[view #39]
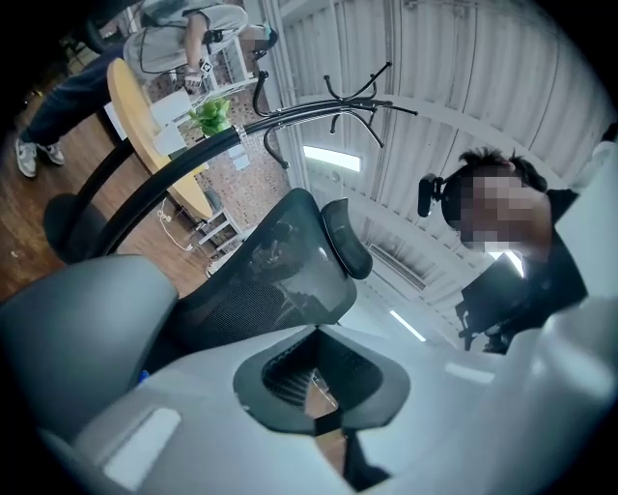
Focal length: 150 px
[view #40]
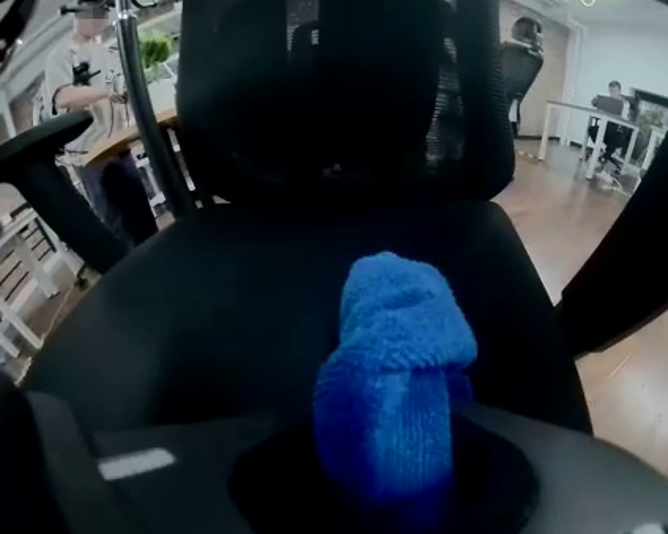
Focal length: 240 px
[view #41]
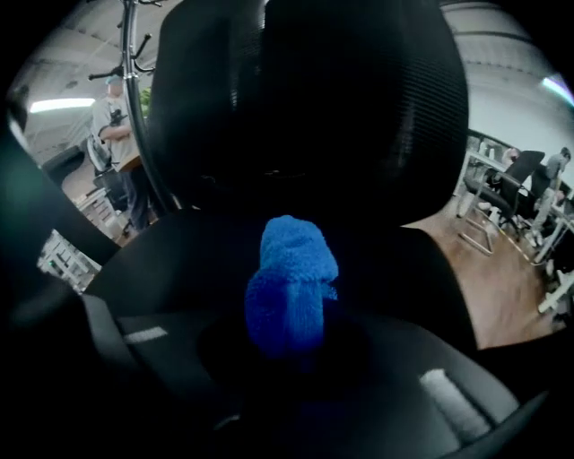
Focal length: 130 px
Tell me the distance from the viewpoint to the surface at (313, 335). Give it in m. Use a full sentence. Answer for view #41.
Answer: The camera sees the surface at (313, 335) at a depth of 0.06 metres.
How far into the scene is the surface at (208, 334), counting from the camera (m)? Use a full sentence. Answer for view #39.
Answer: The distance between the lens and the surface at (208, 334) is 0.25 metres.
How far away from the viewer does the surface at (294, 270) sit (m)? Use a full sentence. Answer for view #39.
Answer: The estimated depth of the surface at (294, 270) from the camera is 0.40 metres.
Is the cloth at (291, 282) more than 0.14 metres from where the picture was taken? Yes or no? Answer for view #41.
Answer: No.
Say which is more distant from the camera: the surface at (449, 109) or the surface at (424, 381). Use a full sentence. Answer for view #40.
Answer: Between the surface at (424, 381) and the surface at (449, 109), the one that lies farther from the camera is the surface at (449, 109).
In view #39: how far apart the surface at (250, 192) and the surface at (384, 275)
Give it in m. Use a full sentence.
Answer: Measured in 3D, the distance from the surface at (250, 192) to the surface at (384, 275) is 3.17 metres.
